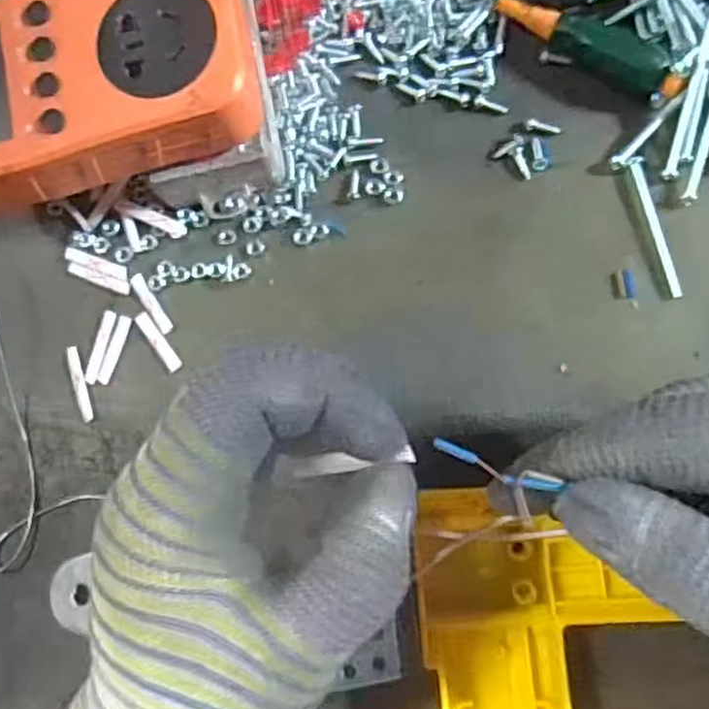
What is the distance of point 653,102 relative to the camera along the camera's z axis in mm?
287

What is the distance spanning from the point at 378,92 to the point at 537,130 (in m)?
0.065

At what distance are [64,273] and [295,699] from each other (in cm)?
20.0

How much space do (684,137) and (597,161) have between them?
0.031m

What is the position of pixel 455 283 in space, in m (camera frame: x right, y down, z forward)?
(0.039, -0.028, 0.284)

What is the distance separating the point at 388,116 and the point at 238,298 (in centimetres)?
9.6

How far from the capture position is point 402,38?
0.295m

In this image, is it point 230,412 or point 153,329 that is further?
point 153,329

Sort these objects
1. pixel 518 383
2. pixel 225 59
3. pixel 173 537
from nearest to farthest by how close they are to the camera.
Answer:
pixel 173 537
pixel 225 59
pixel 518 383

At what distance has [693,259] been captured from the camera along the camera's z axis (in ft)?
0.916

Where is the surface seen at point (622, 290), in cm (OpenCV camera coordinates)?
(10.1, -2.4, 27.9)

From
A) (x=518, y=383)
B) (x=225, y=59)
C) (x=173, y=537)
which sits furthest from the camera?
(x=518, y=383)

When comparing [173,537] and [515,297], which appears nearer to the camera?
[173,537]

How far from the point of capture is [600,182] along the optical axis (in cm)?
28.6

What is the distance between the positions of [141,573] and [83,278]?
168mm

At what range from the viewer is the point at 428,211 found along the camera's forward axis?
0.286 metres

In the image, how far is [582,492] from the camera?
17.6cm

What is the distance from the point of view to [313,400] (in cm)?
16.4

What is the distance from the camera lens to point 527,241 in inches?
11.23

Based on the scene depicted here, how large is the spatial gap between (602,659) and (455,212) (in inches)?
6.90

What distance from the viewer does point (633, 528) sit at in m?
0.172

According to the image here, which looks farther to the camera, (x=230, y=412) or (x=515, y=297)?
(x=515, y=297)

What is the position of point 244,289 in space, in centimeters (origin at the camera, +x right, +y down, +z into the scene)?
(-4.6, -2.6, 28.6)
